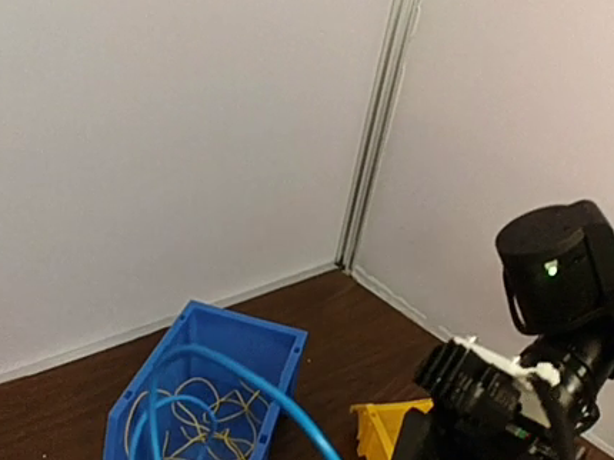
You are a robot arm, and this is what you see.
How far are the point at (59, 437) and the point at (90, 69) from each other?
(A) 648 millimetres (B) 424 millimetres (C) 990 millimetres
B
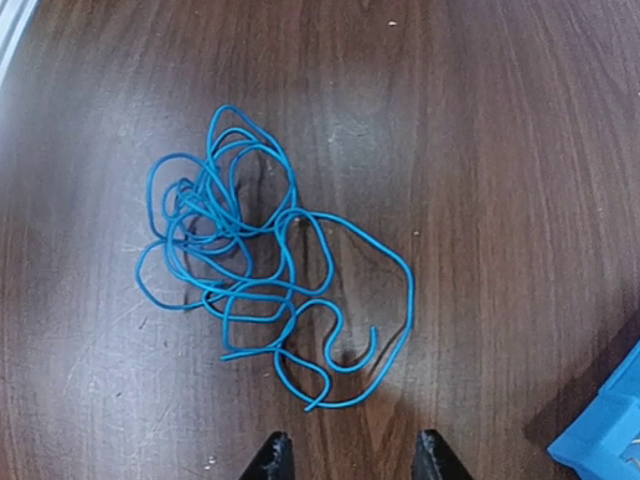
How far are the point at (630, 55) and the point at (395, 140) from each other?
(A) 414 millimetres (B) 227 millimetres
B
